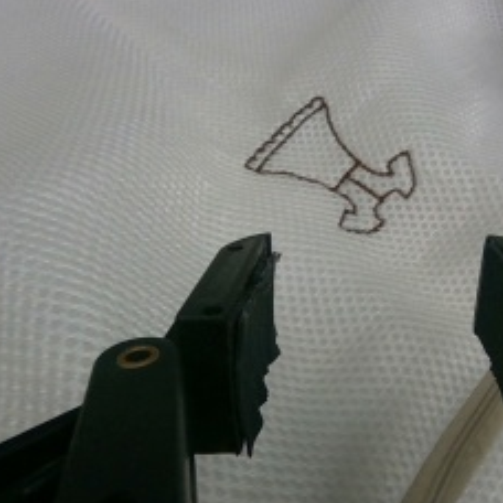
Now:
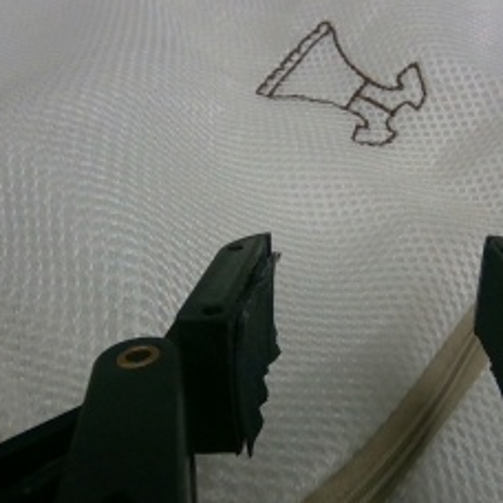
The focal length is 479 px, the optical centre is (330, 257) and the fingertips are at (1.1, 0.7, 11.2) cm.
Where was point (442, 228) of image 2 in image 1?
[426, 331]
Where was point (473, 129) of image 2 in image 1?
[460, 224]
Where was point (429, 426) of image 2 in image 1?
out of view
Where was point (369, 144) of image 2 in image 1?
[356, 232]
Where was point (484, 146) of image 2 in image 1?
[470, 245]
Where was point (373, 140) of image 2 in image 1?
[361, 227]
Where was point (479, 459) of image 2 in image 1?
out of view
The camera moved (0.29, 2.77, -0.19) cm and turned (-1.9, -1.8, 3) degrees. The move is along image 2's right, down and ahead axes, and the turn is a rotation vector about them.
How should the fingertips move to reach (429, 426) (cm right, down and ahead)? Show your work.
In image 1: out of view, so can't triangulate
Depth ≈ 14.6 cm
Right of the camera = (x - centre x) · depth / focal length = (429 - 330) · 14.6 / 479 = 3.0 cm
Down from the camera = (y - centre y) · depth / focal length = (426 - 257) · 14.6 / 479 = 5.2 cm
From the fingertips = (right, down, depth) - fingertips = (3.0, 5.2, 14.6) - (1.1, 0.7, 11.2) = (1.9, 4.5, 3.4) cm
Is that point where the fingertips would close? no
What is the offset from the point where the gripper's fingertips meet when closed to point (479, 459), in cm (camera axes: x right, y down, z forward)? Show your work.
In image 1: out of view, so can't triangulate
Depth ≈ 14.0 cm
Right of the camera = (x - centre x) · depth / focal length = (479 - 330) · 14.0 / 479 = 4.4 cm
Down from the camera = (y - centre y) · depth / focal length = (459 - 257) · 14.0 / 479 = 5.9 cm
From the fingertips = (right, down, depth) - fingertips = (4.4, 5.9, 14.0) - (1.1, 0.7, 11.2) = (3.3, 5.2, 2.8) cm
Is that point where the fingertips would close? no
